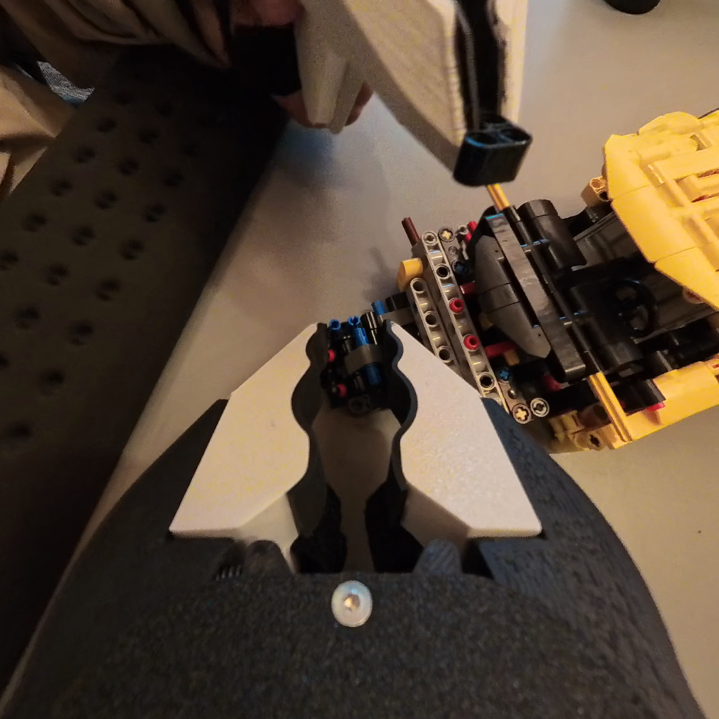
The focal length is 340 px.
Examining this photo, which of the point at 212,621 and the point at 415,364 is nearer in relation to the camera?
the point at 212,621

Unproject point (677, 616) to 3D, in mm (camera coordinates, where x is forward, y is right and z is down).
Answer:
(129, 121, 98)

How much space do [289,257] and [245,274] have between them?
2.4 centimetres

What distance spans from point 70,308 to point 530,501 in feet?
0.579

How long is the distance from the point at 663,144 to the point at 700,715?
14.9 cm

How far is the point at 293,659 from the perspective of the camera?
0.043 m

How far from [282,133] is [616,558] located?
0.241 meters

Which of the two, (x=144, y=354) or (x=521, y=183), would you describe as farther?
(x=521, y=183)

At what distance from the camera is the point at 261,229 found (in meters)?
0.183

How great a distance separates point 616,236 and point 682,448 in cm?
9.8

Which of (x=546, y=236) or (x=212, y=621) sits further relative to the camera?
(x=546, y=236)

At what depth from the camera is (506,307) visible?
0.123m

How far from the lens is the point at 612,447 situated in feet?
0.384

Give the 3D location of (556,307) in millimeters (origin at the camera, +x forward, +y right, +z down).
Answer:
(123, 71, -19)

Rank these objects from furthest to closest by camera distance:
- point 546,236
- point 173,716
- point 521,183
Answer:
point 521,183, point 546,236, point 173,716

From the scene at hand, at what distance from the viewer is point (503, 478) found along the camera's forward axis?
72 millimetres

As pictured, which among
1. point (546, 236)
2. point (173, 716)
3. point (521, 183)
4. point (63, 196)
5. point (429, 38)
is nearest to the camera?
point (173, 716)

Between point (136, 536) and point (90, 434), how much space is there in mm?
94

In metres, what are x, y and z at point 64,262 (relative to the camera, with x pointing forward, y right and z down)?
(0.148, -0.127, -0.042)

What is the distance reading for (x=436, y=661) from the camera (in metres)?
0.043

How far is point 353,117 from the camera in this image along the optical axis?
169mm

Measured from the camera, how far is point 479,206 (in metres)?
0.194

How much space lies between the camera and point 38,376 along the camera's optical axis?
0.429ft
